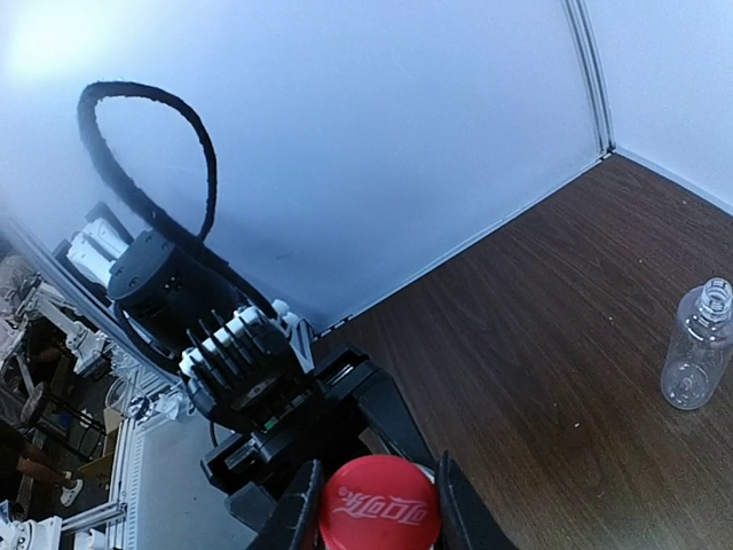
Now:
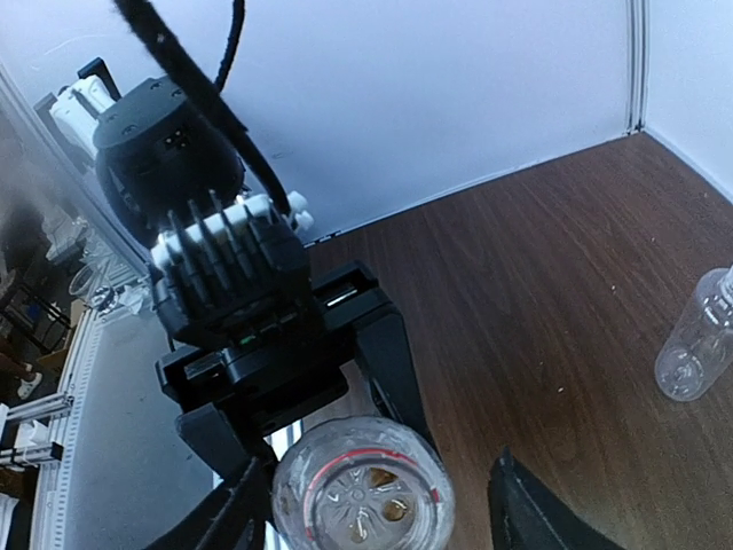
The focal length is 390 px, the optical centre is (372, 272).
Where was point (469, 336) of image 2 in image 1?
[485, 393]
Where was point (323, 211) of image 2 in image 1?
[331, 299]
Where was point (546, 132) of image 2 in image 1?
[524, 179]
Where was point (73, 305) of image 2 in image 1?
[106, 412]
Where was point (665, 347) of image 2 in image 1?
[667, 363]
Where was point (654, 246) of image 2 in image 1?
[643, 268]
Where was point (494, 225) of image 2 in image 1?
[491, 283]
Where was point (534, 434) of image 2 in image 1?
[559, 470]
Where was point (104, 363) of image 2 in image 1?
[152, 469]
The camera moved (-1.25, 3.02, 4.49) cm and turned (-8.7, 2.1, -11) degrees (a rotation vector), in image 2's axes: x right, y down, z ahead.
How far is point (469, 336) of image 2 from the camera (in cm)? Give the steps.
In image 1: (485, 393)
Lens distortion: too large to triangulate
Depth ≈ 44.1 cm
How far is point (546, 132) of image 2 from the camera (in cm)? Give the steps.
In image 1: (524, 179)
Lens distortion: too large to triangulate
Depth ≈ 62.8 cm
